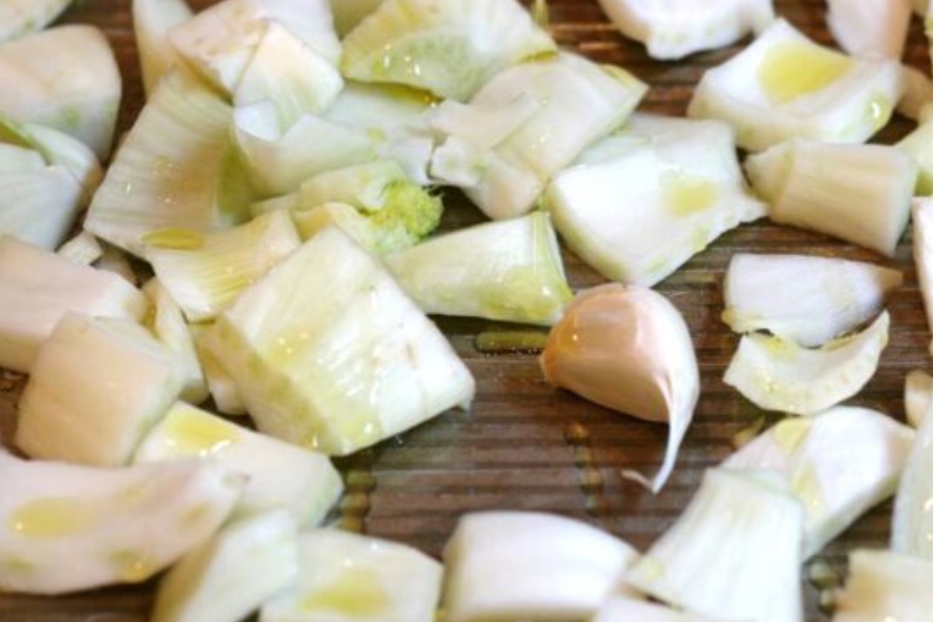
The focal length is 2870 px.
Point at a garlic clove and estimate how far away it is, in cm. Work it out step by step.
Pixel: (628, 361)
Edge pixels: (575, 301), (687, 427)
Size in the image = √((687 - 575)² + (427 - 301)²) = 169 px
Real size ≈ 2.8 cm
Depth = focal length × real size / size in the image = 2870 × 2.8 / 169 = 47.6 cm
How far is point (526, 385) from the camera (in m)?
0.493
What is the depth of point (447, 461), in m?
0.478
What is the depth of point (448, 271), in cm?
50.2
